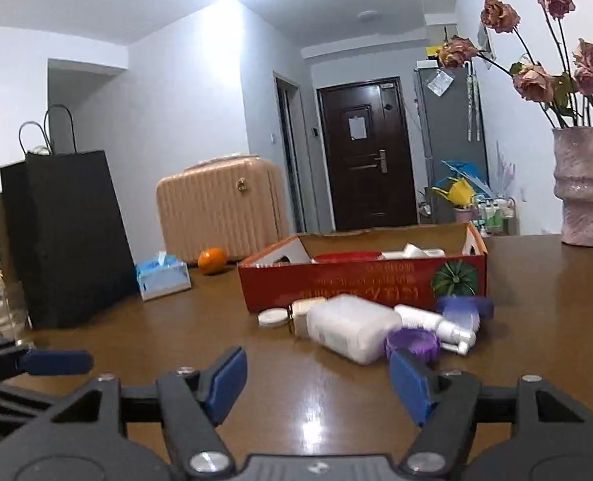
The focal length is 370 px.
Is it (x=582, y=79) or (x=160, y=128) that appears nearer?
(x=582, y=79)

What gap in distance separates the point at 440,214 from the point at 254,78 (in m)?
2.139

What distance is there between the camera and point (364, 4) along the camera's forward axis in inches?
130.19

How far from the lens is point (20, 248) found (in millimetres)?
551

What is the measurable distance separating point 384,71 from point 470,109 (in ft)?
6.966

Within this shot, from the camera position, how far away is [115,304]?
67.9 cm

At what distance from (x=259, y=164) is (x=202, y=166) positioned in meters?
0.171

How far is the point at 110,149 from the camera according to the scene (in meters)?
3.594

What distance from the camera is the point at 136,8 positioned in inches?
103.00

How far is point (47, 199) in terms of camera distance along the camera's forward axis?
1.815 ft

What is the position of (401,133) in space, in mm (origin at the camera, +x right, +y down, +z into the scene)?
(1391, -1463, 4700)

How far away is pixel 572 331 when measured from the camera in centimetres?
29.5

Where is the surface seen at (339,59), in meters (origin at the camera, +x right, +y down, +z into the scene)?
(0.560, -2.550, 4.701)

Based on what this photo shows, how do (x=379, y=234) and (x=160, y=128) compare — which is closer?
(x=379, y=234)

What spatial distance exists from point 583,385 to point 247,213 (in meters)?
0.716

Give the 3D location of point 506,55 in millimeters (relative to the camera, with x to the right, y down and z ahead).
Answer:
(1126, -1053, 1599)

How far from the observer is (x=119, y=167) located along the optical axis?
11.790 feet

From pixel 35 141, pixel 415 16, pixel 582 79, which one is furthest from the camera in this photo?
pixel 415 16

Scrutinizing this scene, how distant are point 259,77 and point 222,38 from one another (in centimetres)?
56.5

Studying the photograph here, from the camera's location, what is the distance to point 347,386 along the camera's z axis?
0.978 feet

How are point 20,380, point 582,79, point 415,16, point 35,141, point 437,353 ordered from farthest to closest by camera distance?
point 415,16 > point 35,141 > point 582,79 > point 20,380 > point 437,353

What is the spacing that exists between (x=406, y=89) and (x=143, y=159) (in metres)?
3.412

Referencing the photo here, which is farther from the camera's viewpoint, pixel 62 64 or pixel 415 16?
pixel 415 16
